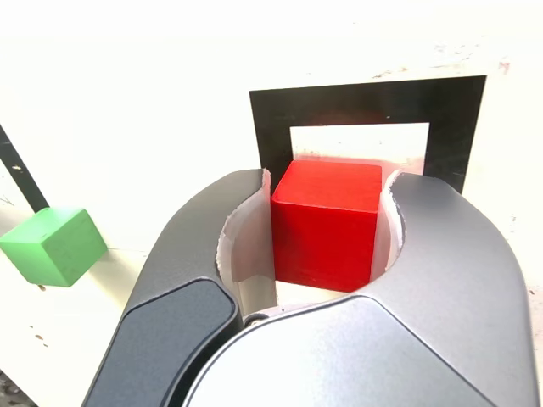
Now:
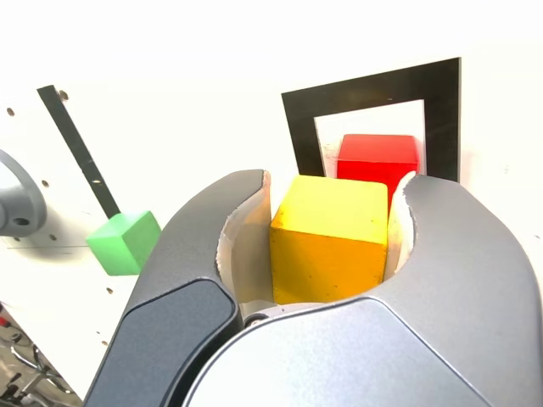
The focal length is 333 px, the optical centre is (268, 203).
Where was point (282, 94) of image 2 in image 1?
[251, 92]
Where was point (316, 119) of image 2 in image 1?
[291, 129]
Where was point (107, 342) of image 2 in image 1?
[42, 337]
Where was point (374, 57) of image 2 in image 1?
[375, 60]
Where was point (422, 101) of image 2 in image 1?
[427, 124]
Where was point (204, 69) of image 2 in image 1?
[149, 45]
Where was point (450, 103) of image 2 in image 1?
[462, 131]
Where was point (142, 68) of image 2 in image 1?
[66, 32]
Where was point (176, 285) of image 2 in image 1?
on the gripper
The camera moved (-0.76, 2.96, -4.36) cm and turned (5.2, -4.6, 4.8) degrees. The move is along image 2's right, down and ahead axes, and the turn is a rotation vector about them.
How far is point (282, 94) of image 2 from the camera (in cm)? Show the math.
In image 1: (251, 92)
Lens distortion: small
With the camera's turn undone = (251, 92) rotated by (-5.2, 4.6, -4.8) degrees = (270, 125)
Shift in y = 125 - 94 = 31 px
Pixels from centre = 125 - 203 = -78 px
Depth = (focal length * move down - pixels from centre * move ahead) / shift = (333 * 2.96 - (-78) * (-4.36)) / 31 = (985.68 - 340.08) / 31 = 645.6 / 31 = 20.8 cm
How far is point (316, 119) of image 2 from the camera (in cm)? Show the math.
In image 1: (291, 129)
Lens distortion: small
With the camera's turn undone = (291, 129) rotated by (-5.2, 4.6, -4.8) degrees = (312, 157)
Shift in y = 157 - 119 = 38 px
Pixels from centre = 157 - 203 = -46 px
Depth = (focal length * move down - pixels from centre * move ahead) / shift = (333 * 2.96 - (-46) * (-4.36)) / 38 = (985.68 - 200.56) / 38 = 785.12 / 38 = 20.7 cm
